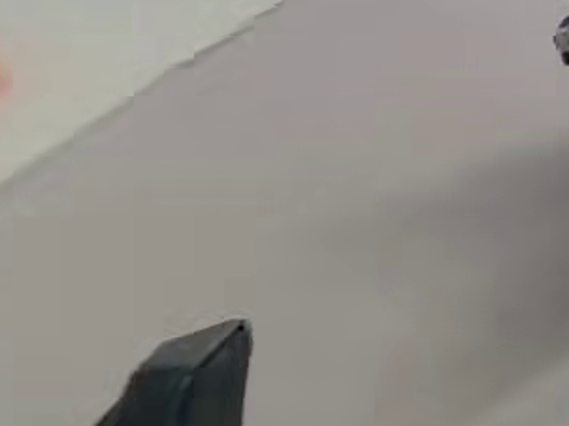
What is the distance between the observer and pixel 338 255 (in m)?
0.294

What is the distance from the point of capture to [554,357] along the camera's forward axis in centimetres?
25.1

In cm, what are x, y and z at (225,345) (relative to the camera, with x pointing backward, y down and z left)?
(-8.9, 1.6, 0.7)

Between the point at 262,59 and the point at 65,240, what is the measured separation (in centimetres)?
20.5

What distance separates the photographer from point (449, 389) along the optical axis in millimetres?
236

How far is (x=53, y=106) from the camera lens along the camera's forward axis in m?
0.391

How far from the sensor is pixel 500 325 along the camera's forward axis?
26.3 centimetres

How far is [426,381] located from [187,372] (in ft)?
0.577

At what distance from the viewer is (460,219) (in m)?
0.321

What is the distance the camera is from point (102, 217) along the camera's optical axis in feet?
1.022

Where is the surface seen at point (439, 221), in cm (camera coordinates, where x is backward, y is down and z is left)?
(-31.8, 0.4, -6.7)

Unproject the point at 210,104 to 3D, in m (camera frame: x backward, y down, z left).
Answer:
(-0.404, -0.055, 0.037)

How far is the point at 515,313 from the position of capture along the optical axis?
10.60 inches

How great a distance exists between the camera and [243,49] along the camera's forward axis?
469 millimetres
